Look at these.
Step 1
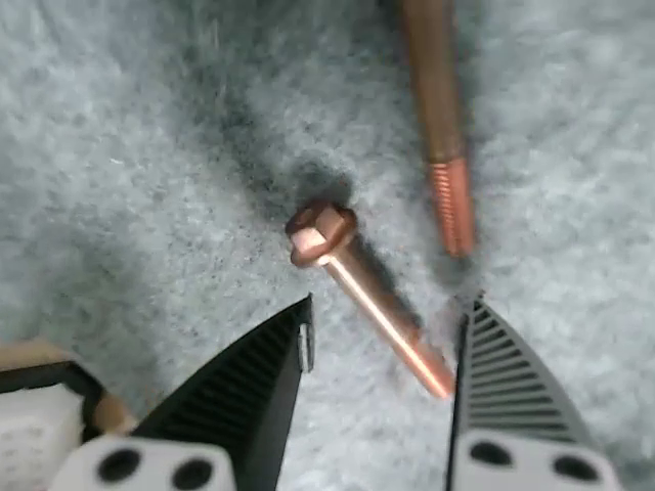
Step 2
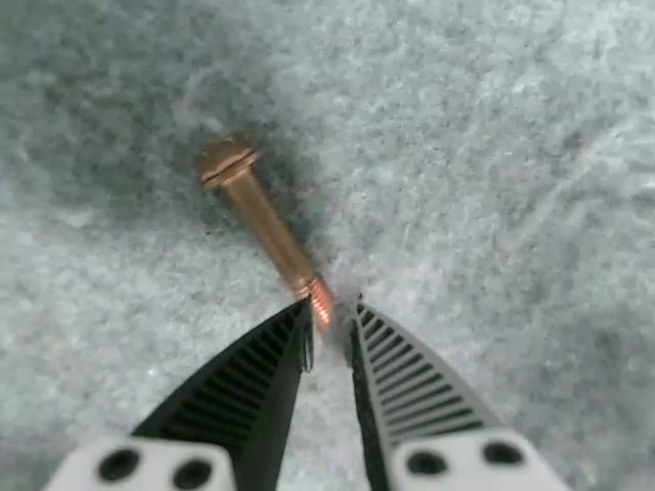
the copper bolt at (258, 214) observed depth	12.9 centimeters
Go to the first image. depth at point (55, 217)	13.3 centimeters
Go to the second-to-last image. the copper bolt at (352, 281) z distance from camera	12.6 centimeters
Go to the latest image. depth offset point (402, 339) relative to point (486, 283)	-3.4 centimeters
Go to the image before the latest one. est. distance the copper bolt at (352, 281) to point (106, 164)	7.3 centimeters
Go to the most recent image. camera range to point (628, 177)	14.4 centimeters
